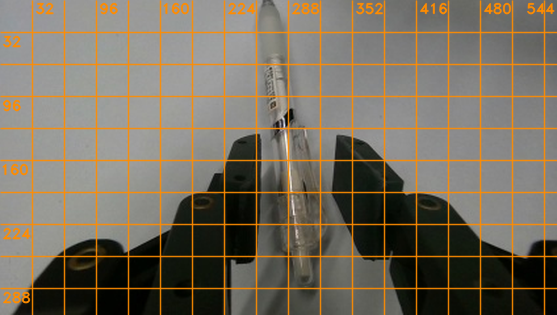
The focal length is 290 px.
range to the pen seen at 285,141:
10cm
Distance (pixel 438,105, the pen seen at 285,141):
9cm
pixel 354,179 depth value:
8cm
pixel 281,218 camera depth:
9cm
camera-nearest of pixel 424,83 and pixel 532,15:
Pixel 424,83
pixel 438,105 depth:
14cm
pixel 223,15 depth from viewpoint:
17cm
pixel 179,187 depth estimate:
11cm
